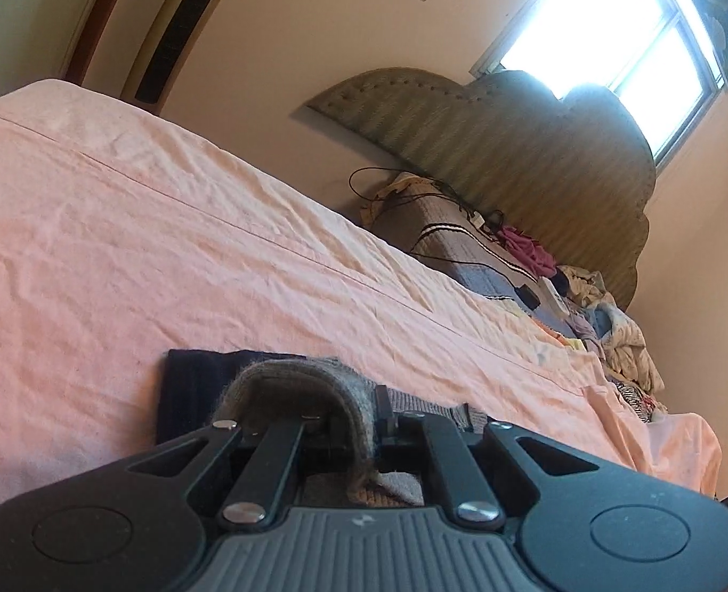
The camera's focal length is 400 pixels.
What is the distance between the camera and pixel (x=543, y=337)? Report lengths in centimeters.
72.6
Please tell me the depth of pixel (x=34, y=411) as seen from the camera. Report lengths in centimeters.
13.8
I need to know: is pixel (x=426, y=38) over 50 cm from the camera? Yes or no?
Yes.
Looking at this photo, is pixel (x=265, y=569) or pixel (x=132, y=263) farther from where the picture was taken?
pixel (x=132, y=263)
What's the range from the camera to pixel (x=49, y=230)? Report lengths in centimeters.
21.0
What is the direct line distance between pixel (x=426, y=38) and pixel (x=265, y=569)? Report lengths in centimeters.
129.3
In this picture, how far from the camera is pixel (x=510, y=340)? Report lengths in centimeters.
60.7
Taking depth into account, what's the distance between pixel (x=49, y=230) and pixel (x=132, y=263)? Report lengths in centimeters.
7.0
